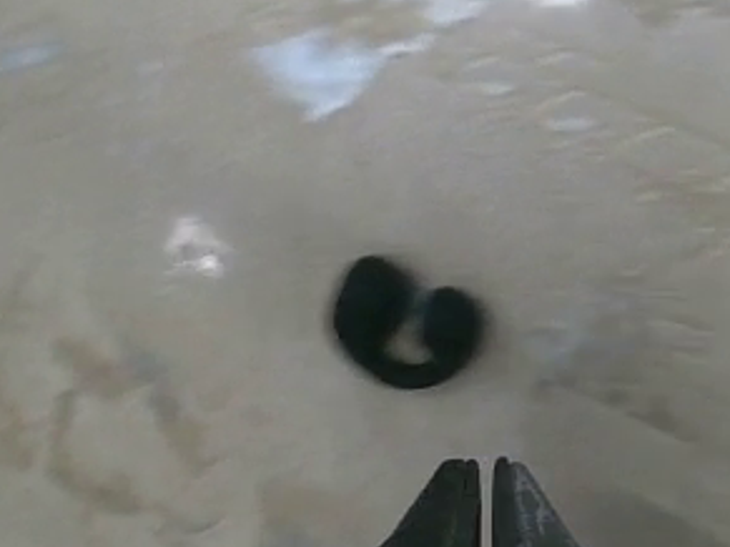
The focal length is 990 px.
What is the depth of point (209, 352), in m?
0.195
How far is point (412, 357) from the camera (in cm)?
18.0
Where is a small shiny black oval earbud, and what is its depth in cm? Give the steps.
Location: (377, 299)
Opposite edges: (333, 300), (472, 358)
Apparent span = √((472 − 333)² + (358 − 300)²) = 151 px
Actual span ≈ 2.7 cm
Depth = focal length × actual span / apparent span = 990 × 2.7 / 151 = 17.7 cm
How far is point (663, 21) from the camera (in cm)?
16.4
